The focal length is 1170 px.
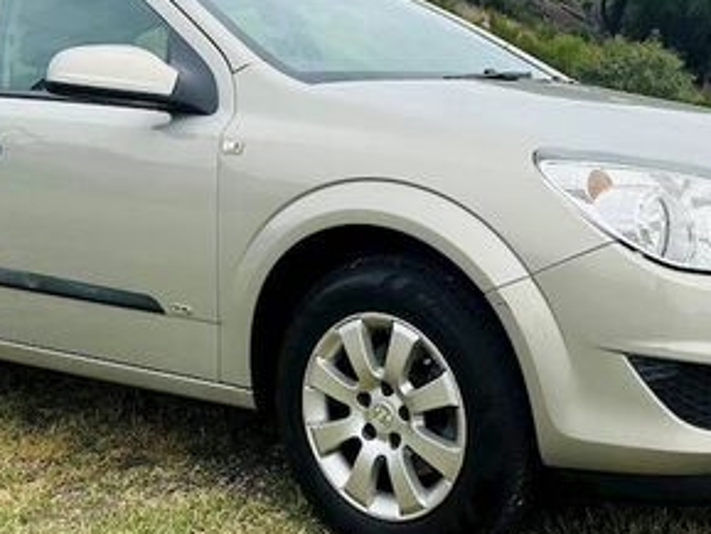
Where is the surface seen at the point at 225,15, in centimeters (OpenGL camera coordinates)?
(-36, 69, -323)

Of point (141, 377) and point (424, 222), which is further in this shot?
point (141, 377)

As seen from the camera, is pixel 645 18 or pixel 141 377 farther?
pixel 645 18

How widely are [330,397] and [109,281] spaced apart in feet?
2.55

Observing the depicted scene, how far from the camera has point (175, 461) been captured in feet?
11.6

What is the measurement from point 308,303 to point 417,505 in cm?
54

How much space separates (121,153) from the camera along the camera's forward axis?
3.16 m

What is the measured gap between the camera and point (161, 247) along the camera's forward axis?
3.10 m

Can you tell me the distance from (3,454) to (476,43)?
198 cm

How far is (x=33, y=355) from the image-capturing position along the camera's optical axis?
3528 millimetres

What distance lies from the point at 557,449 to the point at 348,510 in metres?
0.58

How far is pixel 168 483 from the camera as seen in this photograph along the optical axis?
3339 mm

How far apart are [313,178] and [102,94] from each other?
2.34ft

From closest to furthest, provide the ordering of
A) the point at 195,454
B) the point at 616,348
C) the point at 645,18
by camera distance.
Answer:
the point at 616,348 < the point at 195,454 < the point at 645,18

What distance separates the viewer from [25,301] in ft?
11.4

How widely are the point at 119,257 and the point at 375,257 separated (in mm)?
802

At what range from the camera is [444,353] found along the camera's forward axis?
259 centimetres

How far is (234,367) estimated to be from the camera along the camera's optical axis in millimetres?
3040

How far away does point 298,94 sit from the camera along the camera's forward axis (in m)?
2.93

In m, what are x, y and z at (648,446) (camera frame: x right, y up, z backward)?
(0.61, -0.37, -2.43)

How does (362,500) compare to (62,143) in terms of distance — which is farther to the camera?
(62,143)

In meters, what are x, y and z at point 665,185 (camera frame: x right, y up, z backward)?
(0.66, 0.17, -2.46)

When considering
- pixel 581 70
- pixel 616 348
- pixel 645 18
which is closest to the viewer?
pixel 616 348
